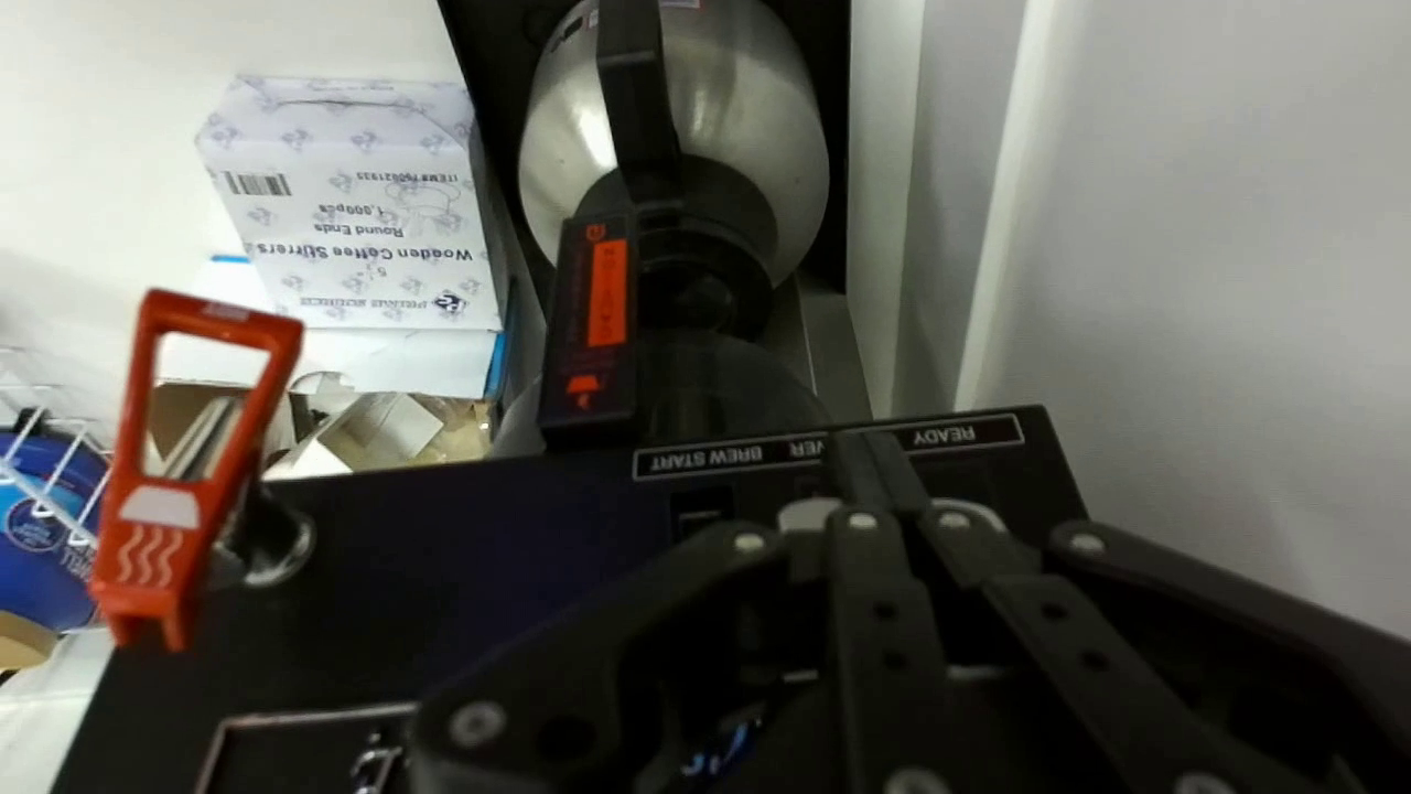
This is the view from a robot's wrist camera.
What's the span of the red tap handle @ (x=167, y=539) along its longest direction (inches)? Approx. 2.5 inches.
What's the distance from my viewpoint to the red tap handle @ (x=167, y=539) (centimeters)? Approx. 14.2 centimeters.
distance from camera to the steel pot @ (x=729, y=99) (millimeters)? Approx. 388 millimeters.
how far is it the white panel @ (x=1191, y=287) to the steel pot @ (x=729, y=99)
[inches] Approx. 8.8 inches.
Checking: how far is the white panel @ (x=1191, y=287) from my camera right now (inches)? Approx. 9.9 inches.
